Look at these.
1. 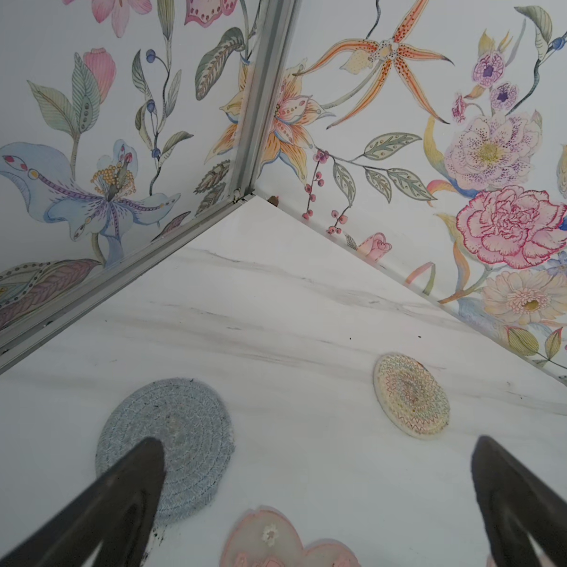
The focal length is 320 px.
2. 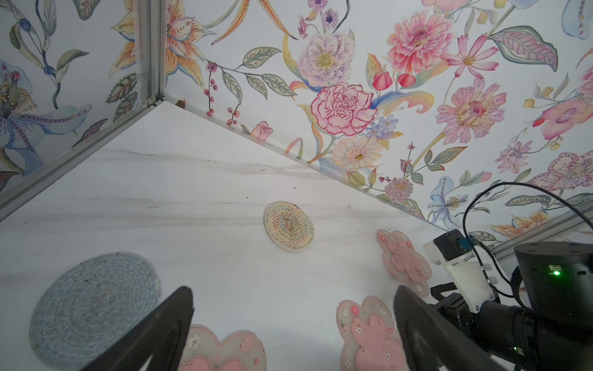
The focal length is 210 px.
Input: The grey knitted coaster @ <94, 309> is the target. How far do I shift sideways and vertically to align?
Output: Just 215 mm left and 130 mm down.
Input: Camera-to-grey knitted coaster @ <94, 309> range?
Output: It's 226 mm away.
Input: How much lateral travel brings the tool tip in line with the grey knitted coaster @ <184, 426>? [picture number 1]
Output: For the grey knitted coaster @ <184, 426>: 116 mm left.
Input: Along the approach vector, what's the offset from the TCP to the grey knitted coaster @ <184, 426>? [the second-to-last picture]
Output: Approx. 137 mm.
